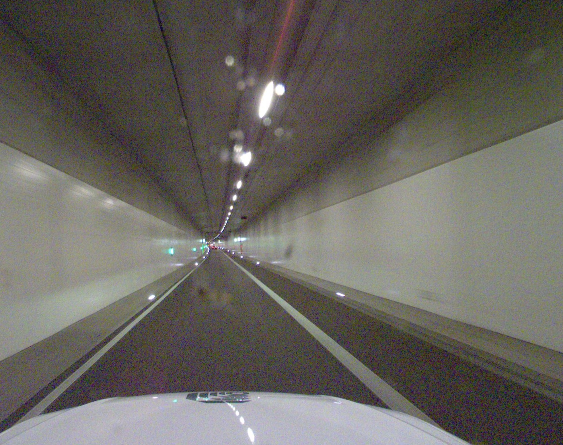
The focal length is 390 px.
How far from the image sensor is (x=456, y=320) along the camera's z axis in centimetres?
800

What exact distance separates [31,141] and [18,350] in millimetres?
3291

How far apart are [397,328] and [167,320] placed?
14.8 ft

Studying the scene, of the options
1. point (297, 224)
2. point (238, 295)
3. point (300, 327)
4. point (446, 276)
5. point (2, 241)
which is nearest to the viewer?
point (2, 241)

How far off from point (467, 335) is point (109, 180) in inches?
354

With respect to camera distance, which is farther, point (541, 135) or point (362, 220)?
point (362, 220)

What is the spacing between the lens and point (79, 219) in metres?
7.71

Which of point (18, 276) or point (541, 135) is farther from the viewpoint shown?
point (541, 135)

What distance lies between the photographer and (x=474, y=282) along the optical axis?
24.6 feet

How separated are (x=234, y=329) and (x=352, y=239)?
737 centimetres

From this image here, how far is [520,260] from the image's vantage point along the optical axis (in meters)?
6.48

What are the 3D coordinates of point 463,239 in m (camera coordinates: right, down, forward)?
(3.21, 0.34, 7.80)

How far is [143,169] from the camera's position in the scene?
15.4 metres

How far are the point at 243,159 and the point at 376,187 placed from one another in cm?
591

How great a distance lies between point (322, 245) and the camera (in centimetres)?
1729

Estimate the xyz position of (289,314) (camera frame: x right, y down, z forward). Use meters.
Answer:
(0.11, 2.07, 8.84)

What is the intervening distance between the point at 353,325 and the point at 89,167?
6856mm

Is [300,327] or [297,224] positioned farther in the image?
[297,224]

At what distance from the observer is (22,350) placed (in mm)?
5070

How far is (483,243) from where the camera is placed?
7275 millimetres

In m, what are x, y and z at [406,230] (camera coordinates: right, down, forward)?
(2.83, 0.22, 9.93)

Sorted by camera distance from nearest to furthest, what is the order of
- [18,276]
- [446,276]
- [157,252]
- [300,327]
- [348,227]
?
[18,276] < [300,327] < [446,276] < [348,227] < [157,252]

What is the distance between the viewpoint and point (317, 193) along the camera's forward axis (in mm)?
18026
